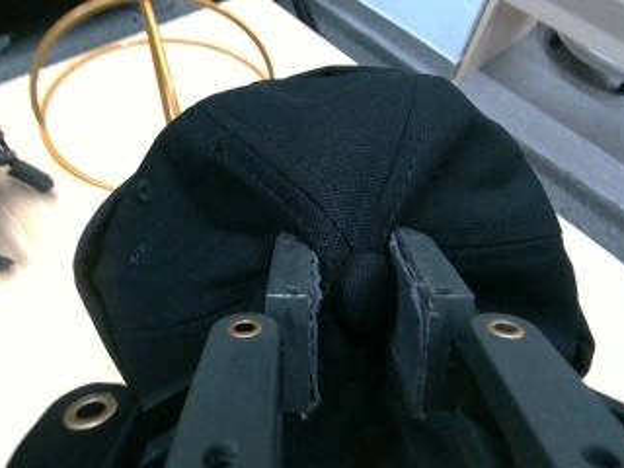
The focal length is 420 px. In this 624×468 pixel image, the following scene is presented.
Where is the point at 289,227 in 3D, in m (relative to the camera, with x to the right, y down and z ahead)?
(-0.006, -0.002, 0.107)

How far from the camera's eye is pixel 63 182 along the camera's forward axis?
46.2cm

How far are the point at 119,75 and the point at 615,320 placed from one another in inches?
26.14

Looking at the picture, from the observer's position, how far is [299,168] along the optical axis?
0.352ft

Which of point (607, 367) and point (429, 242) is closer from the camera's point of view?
point (429, 242)

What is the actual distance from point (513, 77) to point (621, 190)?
591 millimetres

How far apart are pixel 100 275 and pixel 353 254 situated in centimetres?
10.0

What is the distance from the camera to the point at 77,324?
382 mm

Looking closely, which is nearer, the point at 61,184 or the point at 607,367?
the point at 607,367

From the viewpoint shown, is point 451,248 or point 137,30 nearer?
point 451,248

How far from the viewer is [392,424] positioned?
104mm

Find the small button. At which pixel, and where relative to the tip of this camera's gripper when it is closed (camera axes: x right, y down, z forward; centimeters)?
[365, 285], offset (0.3, 0.3, -1.6)

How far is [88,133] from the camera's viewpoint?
0.50 metres

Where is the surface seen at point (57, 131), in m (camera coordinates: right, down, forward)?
(-0.302, -0.122, 0.502)

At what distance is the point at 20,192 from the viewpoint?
450mm

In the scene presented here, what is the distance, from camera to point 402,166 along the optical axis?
114 mm

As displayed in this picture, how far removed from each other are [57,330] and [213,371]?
15.27 inches

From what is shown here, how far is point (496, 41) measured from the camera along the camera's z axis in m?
1.61
